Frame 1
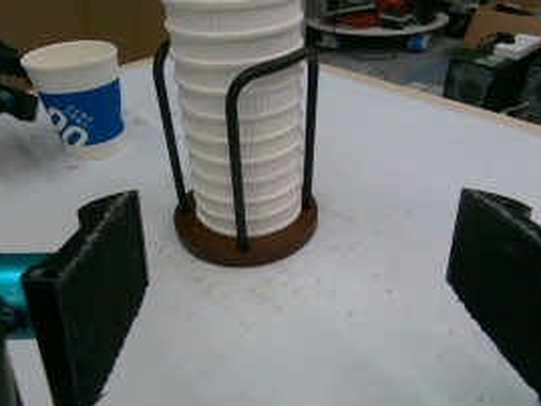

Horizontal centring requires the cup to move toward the right.
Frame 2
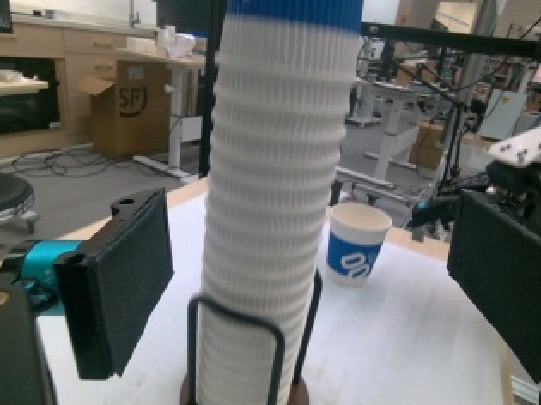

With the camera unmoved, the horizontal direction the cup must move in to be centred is left.
